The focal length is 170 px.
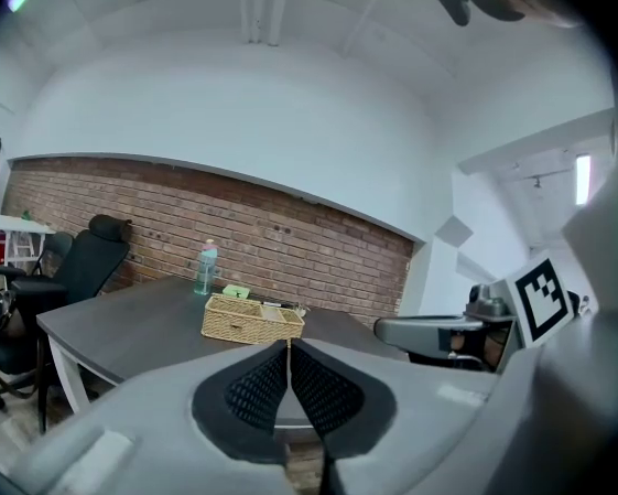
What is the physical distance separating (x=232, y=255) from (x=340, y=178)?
83.6cm

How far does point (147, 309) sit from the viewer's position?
377 mm

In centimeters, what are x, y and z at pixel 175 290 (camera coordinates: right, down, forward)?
(-62.6, 19.8, 62.6)

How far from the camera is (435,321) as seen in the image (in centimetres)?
12.3

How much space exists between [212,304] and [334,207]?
90.1cm

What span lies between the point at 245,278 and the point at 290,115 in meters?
1.109

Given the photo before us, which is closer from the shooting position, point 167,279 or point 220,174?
point 167,279

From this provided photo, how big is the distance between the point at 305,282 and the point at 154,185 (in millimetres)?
1224

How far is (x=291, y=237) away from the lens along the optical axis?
106.5cm

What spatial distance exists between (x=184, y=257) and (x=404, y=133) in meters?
1.963

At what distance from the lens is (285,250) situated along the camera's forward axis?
1.052 m

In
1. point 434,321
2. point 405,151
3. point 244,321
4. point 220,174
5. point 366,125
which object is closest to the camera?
point 434,321

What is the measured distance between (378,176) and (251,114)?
3.104 ft

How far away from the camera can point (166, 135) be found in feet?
2.368

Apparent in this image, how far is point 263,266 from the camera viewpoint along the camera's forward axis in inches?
39.77

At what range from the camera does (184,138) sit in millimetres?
758

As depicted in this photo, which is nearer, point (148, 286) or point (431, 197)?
point (148, 286)

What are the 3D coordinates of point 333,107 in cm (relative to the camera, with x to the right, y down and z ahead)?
(19.6, -102.9, 103.5)

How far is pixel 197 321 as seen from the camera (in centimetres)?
45.1

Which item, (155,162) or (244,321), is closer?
(244,321)

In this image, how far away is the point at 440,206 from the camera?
3.867 feet

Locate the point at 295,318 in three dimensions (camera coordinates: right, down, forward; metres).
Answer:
(-0.045, 0.256, 0.568)

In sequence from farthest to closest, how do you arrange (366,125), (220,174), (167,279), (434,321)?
(366,125)
(220,174)
(167,279)
(434,321)
